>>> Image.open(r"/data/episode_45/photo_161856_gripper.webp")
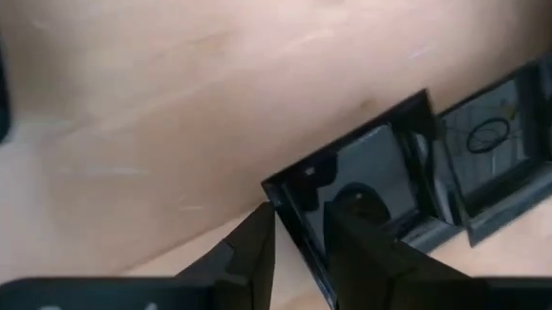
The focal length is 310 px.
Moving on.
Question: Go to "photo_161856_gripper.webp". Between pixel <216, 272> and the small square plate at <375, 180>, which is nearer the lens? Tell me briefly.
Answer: Pixel <216, 272> is the nearer one.

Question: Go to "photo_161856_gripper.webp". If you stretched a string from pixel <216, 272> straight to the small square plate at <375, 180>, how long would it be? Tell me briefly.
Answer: roughly 6.7 centimetres

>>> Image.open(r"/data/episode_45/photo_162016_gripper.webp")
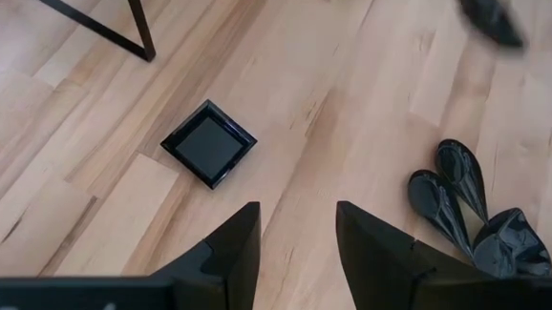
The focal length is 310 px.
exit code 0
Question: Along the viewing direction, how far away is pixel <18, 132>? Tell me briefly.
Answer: 26.3 centimetres from the camera.

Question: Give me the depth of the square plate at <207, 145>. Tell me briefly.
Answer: 28.8 centimetres from the camera.

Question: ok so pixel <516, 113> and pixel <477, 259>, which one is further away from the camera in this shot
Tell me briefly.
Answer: Pixel <516, 113> is further away.

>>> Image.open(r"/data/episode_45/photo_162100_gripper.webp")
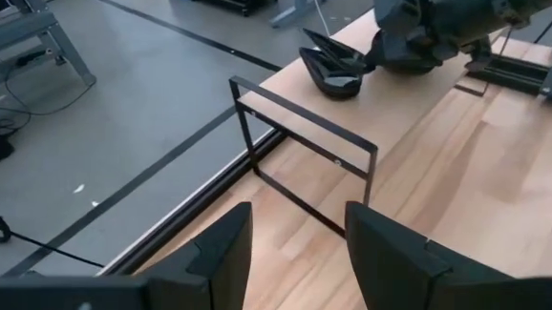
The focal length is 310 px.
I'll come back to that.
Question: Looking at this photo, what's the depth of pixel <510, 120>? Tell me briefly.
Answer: I'd say 52.9 centimetres.

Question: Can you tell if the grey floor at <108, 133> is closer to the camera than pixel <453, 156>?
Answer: No

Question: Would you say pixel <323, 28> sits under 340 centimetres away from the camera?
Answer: Yes

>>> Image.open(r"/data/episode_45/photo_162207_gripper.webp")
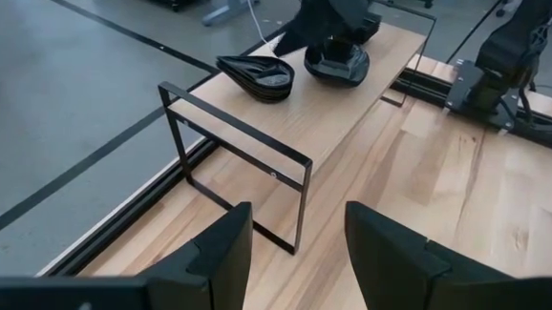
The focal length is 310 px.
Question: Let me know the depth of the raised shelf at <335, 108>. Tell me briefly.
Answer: 38.9 centimetres or so.

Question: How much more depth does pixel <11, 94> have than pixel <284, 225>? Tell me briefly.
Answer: Something like 141.6 centimetres.

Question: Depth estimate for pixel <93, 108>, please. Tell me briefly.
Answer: 181.6 centimetres or so.

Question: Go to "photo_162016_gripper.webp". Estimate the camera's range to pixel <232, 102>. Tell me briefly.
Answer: 31.4 centimetres, roughly.

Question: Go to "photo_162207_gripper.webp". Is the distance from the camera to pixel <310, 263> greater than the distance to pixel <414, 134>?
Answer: No

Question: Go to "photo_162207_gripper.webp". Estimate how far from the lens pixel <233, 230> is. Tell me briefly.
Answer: Looks like 8.1 centimetres.

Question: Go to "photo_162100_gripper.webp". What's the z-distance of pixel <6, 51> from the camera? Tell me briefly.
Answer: 215.9 centimetres, roughly.

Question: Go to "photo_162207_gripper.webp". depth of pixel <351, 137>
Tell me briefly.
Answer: 56.9 centimetres from the camera.

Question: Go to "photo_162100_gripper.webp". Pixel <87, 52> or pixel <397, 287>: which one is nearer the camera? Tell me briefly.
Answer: Pixel <397, 287> is closer to the camera.

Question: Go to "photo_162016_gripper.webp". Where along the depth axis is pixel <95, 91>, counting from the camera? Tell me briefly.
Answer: It's 28.8 centimetres away.

